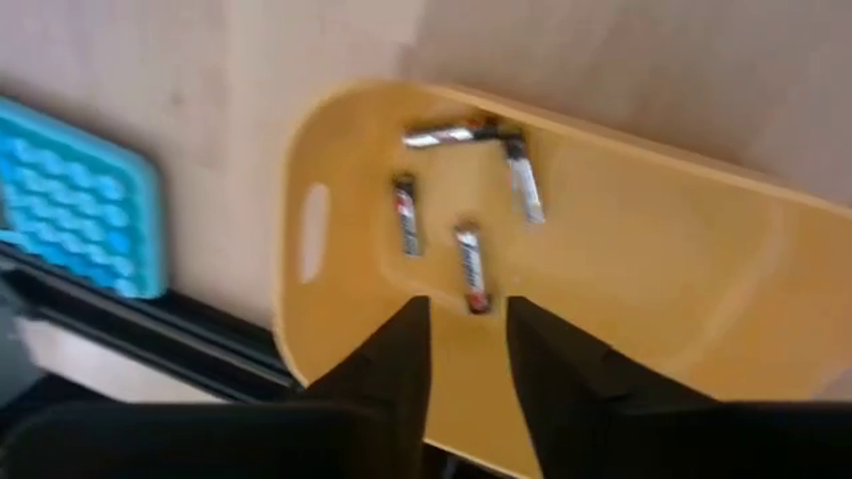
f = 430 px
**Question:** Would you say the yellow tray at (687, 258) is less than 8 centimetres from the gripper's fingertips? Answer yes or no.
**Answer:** No

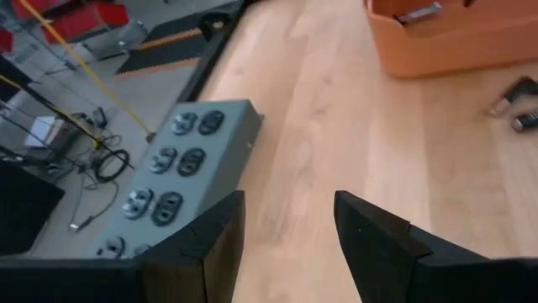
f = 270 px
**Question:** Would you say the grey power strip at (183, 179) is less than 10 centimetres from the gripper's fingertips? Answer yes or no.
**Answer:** No

